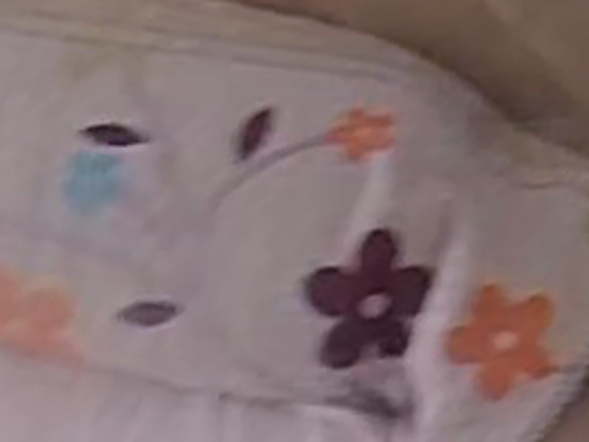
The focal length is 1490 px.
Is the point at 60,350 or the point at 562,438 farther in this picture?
the point at 60,350

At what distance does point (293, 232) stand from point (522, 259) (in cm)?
14.9

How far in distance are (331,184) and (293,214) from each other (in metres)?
0.031

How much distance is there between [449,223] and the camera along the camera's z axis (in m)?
0.954

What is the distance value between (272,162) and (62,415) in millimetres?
227

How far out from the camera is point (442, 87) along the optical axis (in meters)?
1.040

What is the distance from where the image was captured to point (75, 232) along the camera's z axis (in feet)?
3.244

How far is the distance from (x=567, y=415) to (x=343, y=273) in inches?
6.60

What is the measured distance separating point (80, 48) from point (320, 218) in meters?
0.213

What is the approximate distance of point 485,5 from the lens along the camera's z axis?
102.3cm

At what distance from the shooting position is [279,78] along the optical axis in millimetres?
1020

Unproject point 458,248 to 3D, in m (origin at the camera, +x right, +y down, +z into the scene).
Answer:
(0.105, 0.017, 0.953)

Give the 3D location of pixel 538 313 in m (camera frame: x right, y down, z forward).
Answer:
(0.156, 0.060, 0.948)

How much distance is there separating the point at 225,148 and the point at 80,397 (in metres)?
0.198

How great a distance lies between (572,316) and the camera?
0.976m

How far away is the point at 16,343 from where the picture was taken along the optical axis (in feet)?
3.373

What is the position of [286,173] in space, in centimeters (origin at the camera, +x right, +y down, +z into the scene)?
(-0.5, -3.1, 97.1)

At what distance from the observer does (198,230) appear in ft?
3.203

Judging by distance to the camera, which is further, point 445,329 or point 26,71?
point 26,71

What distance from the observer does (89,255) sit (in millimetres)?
987
